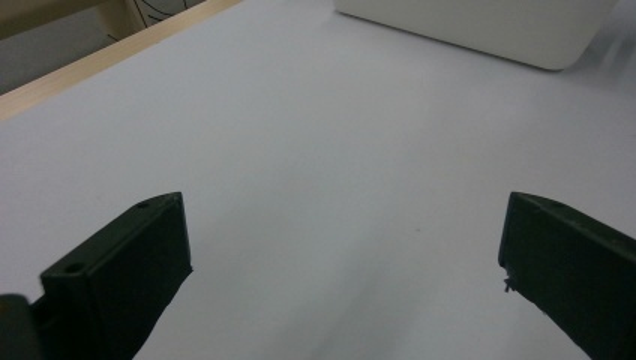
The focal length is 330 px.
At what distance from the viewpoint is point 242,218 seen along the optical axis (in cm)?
21.4

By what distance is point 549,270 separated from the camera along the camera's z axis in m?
0.078

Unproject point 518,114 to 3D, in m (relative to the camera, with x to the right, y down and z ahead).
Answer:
(0.166, -0.055, 0.269)

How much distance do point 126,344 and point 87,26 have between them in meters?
2.205

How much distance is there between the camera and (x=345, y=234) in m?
0.204

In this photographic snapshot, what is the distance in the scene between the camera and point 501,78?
0.301m

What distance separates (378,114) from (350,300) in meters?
0.161

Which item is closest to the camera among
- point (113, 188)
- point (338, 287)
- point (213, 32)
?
point (338, 287)

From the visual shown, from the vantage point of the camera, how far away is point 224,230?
0.209m

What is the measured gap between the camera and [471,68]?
0.314 m

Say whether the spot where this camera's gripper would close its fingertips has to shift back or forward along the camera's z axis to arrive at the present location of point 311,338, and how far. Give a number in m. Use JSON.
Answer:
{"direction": "forward", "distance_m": 0.052}

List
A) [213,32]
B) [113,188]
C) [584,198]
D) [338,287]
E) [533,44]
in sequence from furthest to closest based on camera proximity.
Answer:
[213,32] → [533,44] → [113,188] → [584,198] → [338,287]

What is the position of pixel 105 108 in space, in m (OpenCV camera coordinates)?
(-0.196, -0.066, 0.298)

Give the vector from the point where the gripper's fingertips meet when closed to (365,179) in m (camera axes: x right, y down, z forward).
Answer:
(0.024, -0.008, 0.119)

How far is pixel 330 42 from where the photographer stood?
36.1cm

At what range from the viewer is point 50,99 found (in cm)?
31.0

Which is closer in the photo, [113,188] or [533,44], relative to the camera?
[113,188]

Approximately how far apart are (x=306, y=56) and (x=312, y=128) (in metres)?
0.117

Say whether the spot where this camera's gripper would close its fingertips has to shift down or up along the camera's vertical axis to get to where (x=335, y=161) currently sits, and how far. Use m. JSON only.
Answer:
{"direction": "up", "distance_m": 0.022}

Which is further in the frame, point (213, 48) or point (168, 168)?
point (213, 48)

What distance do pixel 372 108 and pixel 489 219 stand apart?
0.431ft

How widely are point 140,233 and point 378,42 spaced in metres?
0.345

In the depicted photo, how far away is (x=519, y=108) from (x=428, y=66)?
94mm

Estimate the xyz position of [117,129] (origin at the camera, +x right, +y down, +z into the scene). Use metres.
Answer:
(-0.172, -0.044, 0.278)

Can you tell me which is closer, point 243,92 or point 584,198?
point 584,198

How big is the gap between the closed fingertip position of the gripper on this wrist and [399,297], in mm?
92

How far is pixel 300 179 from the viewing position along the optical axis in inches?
9.24
